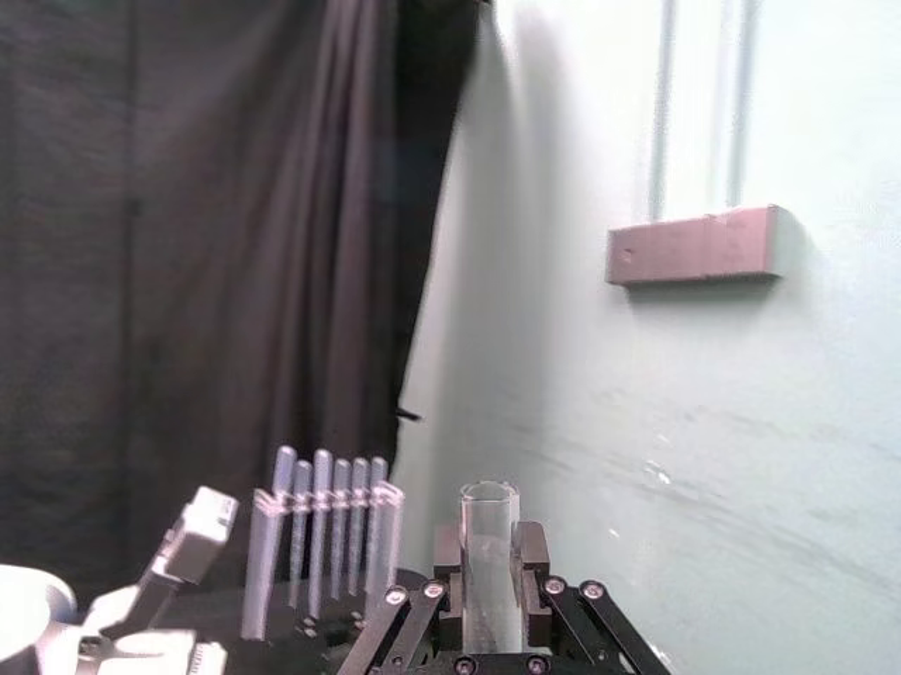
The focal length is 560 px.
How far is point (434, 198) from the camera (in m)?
1.322
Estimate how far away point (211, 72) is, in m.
1.165
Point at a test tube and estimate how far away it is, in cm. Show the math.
Position in the image: (489, 587)
Endpoints: (464, 567), (510, 567)
Span in pixels = 510 - 464 = 46 px
True span ≈ 1.3 cm
Depth = focal length · true span / span in pixels = 560 · 1.3 / 46 = 15.8 cm
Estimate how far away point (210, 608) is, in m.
0.715
